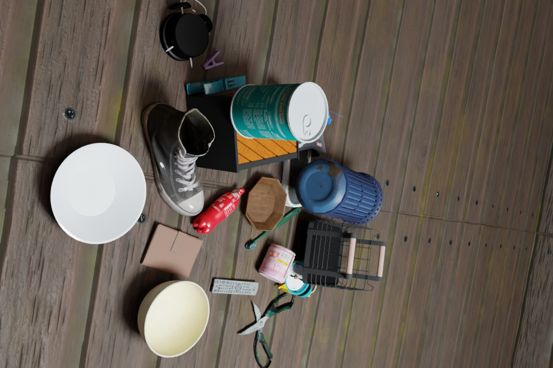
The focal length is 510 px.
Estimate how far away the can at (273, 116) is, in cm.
90.1
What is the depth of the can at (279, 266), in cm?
122.3
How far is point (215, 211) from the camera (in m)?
1.07
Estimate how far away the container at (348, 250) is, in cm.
130.9
